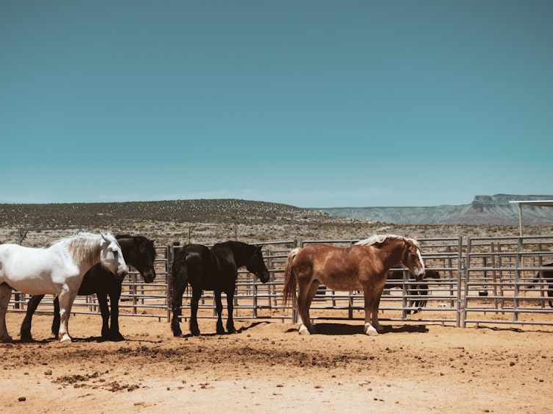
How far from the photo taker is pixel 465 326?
34.6ft

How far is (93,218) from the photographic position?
5703cm

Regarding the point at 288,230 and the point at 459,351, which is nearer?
the point at 459,351

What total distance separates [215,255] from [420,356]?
13.3 ft

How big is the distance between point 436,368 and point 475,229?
47542mm

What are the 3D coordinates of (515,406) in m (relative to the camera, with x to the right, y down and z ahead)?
(2.06, 1.73, 5.22)

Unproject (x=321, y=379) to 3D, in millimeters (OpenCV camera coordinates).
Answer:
(478, 1840, 6380)

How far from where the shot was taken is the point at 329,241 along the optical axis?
12.1 metres

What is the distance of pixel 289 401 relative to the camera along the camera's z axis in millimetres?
5347

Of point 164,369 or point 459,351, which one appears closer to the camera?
point 164,369

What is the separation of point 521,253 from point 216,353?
17.3 ft

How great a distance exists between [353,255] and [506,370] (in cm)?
367

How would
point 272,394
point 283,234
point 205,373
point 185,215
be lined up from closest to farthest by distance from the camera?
point 272,394, point 205,373, point 283,234, point 185,215

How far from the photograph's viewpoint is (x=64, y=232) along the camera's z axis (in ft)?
154

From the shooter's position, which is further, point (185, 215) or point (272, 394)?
point (185, 215)

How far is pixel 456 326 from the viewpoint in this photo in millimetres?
10682

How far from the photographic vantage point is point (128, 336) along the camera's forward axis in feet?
33.8

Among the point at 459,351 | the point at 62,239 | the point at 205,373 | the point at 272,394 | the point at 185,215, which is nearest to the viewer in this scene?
the point at 272,394

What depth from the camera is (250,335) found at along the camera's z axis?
10225mm

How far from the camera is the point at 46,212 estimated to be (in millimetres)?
60019

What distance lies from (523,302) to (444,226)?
132 ft

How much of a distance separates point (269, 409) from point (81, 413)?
1.62m

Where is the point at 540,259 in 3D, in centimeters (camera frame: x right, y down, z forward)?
(567, 112, 1299)
